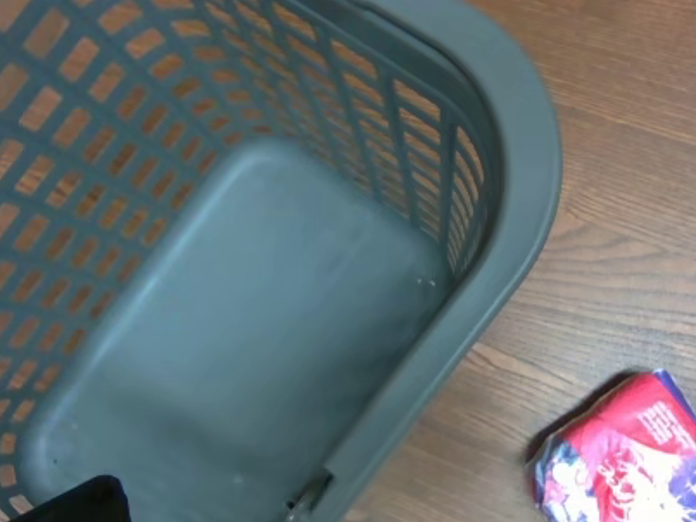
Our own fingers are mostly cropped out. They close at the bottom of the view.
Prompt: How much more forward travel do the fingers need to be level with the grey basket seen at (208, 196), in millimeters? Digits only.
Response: 394

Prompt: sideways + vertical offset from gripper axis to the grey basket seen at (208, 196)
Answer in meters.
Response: 0.171 left / 0.049 down

